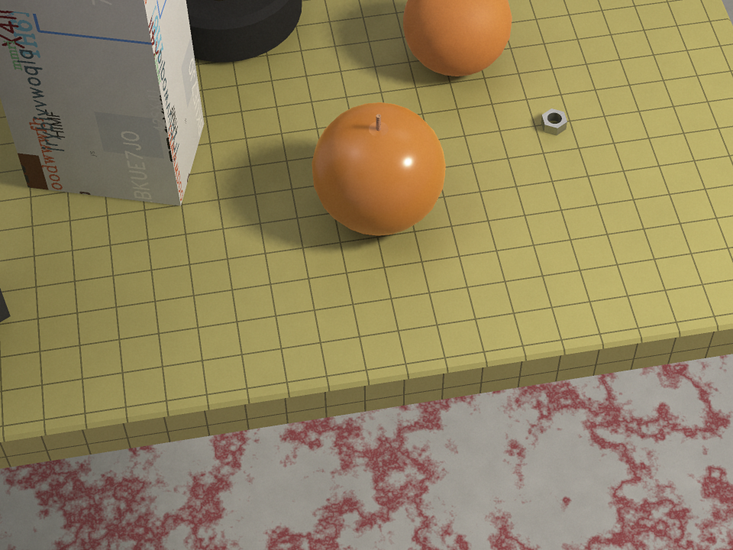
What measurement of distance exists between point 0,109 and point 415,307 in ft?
0.894

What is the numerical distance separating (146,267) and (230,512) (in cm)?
89.4

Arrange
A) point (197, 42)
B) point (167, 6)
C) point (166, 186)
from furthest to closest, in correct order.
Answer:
1. point (197, 42)
2. point (166, 186)
3. point (167, 6)

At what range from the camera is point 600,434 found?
170.8 centimetres

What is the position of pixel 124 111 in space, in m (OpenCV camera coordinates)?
(-0.123, -0.083, 0.767)

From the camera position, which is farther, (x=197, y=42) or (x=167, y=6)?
(x=197, y=42)

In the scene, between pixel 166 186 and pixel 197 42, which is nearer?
pixel 166 186

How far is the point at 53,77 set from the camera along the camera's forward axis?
2.472 feet

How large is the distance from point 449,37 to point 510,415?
0.939 m

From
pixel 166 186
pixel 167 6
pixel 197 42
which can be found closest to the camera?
pixel 167 6

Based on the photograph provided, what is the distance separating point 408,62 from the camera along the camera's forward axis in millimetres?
886

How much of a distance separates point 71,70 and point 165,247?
113 mm

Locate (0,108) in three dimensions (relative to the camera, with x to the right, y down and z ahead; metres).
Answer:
(-0.210, -0.095, 0.868)

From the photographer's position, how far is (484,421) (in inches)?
67.67

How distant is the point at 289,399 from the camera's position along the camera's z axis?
2.495ft

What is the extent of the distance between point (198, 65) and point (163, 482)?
34.50 inches

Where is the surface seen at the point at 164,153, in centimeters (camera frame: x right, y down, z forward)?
(-10.5, -6.3, 79.0)

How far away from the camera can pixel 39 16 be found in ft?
2.357

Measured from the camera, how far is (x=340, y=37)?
0.897 metres

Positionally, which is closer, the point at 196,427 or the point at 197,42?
the point at 196,427

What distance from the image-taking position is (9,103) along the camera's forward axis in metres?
0.776

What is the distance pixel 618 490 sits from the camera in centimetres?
166.7

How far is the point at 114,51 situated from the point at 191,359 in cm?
15.9
